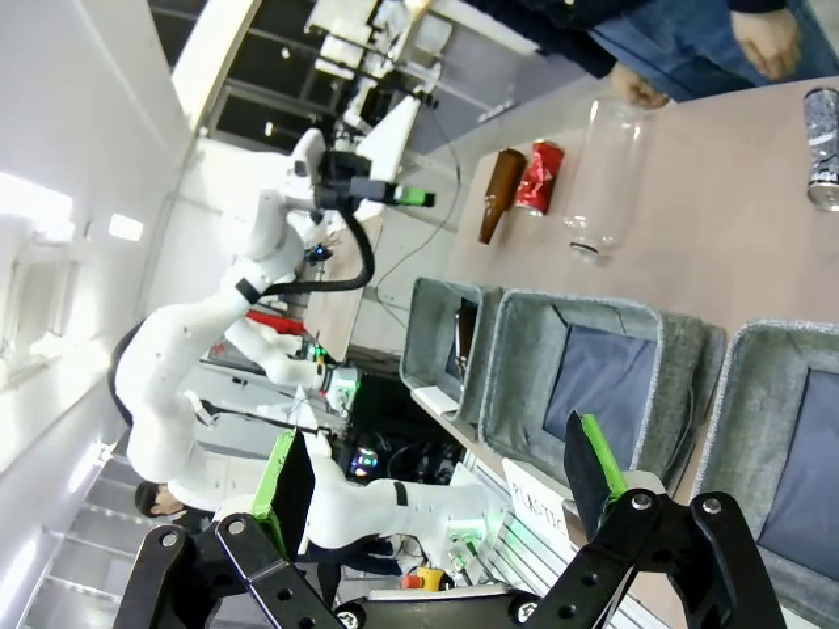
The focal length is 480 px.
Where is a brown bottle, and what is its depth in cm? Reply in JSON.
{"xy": [511, 163], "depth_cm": 89.4}
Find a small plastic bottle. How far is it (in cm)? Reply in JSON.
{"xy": [601, 202], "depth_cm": 66.2}
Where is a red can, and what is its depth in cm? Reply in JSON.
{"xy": [534, 193], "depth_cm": 77.8}
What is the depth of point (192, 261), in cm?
515.5
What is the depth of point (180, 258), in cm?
509.3
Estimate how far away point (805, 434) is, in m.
0.309
